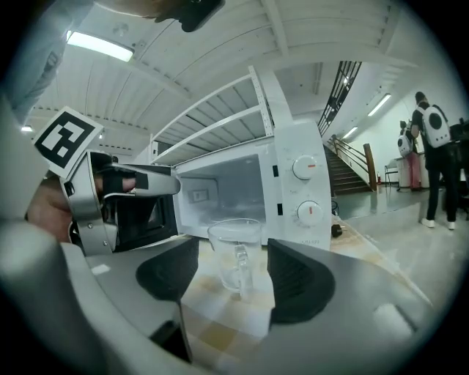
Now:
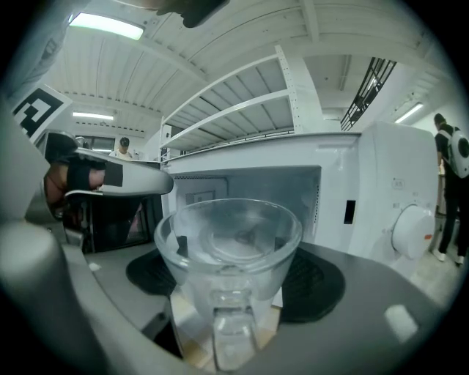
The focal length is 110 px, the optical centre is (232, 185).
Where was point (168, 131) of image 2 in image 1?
[155, 148]
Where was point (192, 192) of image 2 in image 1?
[192, 189]
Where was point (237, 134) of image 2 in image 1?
[221, 146]
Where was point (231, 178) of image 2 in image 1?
[219, 178]
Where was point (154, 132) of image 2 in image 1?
[141, 149]
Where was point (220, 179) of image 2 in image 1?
[211, 179]
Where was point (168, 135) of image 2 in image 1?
[155, 151]
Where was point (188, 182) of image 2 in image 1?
[189, 181]
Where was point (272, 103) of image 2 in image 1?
[248, 117]
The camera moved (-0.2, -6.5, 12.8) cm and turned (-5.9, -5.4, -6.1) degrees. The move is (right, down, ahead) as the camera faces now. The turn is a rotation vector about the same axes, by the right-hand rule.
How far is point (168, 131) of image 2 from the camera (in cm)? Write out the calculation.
Same point in image 1: (155, 148)
Lens distortion: too large to triangulate
Depth ≈ 466.7 cm
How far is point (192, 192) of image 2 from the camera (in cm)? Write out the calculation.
Same point in image 1: (192, 189)
Lens distortion: small
Without the rotation = (192, 189) rotated by (5.9, 5.4, 6.1) degrees = (204, 174)
Parallax in y = 174 - 192 = -18 px
Pixels from centre = 174 - 185 = -11 px
Depth = (focal length × move down - pixels from centre × move ahead) / parallax = (110 × (-6.5) - (-11) × 12.8) / (-18) = (-715 - (-140.8)) / (-18) = -574.2 / (-18) = 31.9 cm
